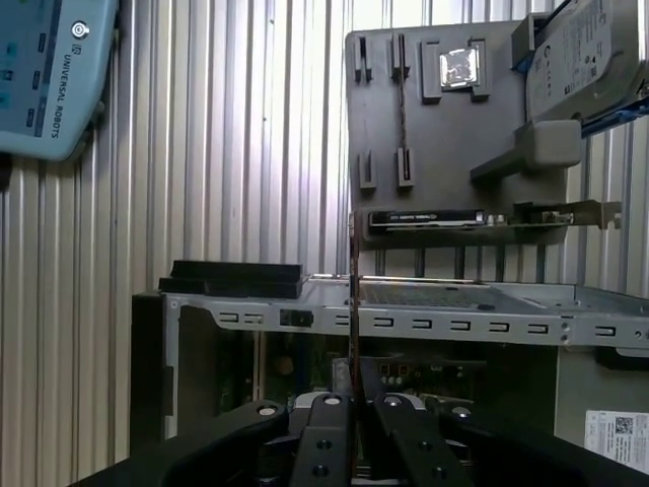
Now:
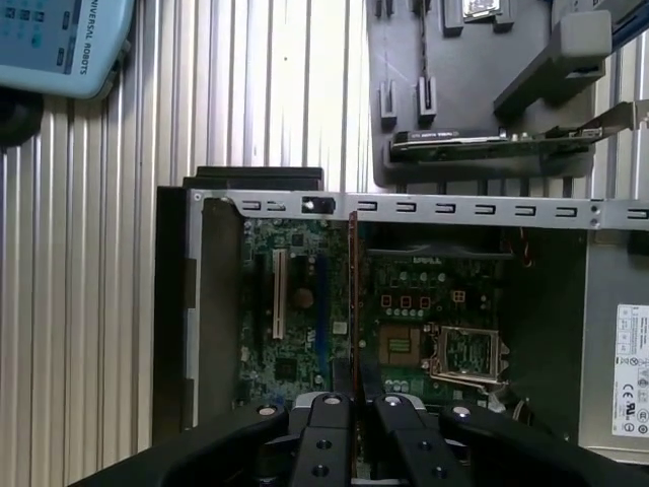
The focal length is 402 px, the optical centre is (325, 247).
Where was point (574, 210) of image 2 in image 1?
[545, 327]
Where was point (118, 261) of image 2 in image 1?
[93, 323]
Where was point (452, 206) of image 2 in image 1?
[429, 322]
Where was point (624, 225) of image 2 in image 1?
[592, 342]
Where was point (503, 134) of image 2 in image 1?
[479, 217]
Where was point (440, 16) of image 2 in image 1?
[419, 85]
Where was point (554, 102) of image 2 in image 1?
[529, 174]
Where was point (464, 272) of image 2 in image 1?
hidden
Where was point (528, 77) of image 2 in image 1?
[504, 165]
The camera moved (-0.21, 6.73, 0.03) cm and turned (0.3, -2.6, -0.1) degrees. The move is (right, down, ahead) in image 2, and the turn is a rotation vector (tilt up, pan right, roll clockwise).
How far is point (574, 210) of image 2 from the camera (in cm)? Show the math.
Match in image 1: (545, 327)
Lens distortion: small
Corrected for the turn = (545, 327) rotated by (-0.3, 2.6, 0.1) degrees = (569, 332)
Parallax in y = 332 - 210 = 122 px
Pixels from centre = 332 - 247 = 85 px
Depth = (focal length * move down - pixels from centre * move ahead) / parallax = (402 * 6.73 - 85 * 0.03) / 122 = (2705.46 - 2.55) / 122 = 2702.91 / 122 = 22.2 cm
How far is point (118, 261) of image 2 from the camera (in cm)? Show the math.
Match in image 1: (93, 323)
Lens distortion: small
Corrected for the turn = (93, 323) rotated by (-0.3, 2.6, 0.1) degrees = (116, 323)
Parallax in y = 323 - 261 = 62 px
Pixels from centre = 323 - 247 = 76 px
Depth = (focal length * move down - pixels from centre * move ahead) / parallax = (402 * 6.73 - 76 * 0.03) / 62 = (2705.46 - 2.28) / 62 = 2703.18 / 62 = 43.6 cm
